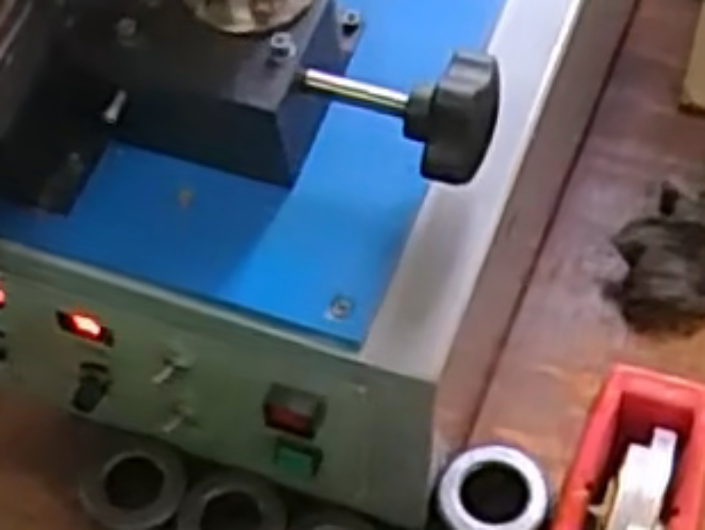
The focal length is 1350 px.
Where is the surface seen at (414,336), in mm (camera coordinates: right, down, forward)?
(30, 35, 656)

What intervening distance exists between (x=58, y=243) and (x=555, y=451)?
331mm

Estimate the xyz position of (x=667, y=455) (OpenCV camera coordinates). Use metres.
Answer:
(0.163, 0.099, 0.705)

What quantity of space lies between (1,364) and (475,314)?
289 mm

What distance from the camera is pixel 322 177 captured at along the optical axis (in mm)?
682

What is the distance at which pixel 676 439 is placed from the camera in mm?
708

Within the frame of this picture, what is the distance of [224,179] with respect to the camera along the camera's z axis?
704mm

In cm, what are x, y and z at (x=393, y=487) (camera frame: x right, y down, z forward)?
(2.2, 12.2, 73.8)

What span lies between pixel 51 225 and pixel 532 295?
34.1 centimetres

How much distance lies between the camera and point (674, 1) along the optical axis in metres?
1.057

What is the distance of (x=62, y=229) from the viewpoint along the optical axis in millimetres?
695

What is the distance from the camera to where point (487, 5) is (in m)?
0.753

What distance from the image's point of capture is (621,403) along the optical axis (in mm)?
733

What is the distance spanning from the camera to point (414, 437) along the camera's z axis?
687 mm

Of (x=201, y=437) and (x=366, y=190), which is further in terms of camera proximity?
(x=201, y=437)

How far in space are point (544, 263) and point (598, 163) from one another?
107 millimetres

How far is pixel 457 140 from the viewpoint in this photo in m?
0.623

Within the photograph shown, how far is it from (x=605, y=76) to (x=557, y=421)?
0.313 m

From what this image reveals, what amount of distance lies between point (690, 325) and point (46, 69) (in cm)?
43.3
